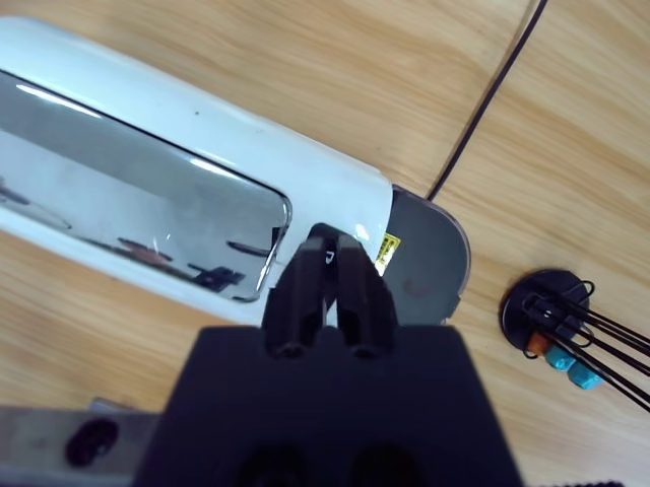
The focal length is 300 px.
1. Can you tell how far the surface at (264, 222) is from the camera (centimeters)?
It's roughly 11.7 centimeters from the lens.
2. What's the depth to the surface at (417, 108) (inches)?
Close to 12.4 inches.
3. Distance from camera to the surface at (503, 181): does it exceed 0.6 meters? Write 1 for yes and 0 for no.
0
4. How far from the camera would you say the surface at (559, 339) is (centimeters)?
Approximately 31.8 centimeters.
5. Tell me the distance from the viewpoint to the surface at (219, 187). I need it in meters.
That's 0.117 meters.
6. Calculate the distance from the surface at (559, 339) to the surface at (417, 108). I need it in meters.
That's roughly 0.287 meters.
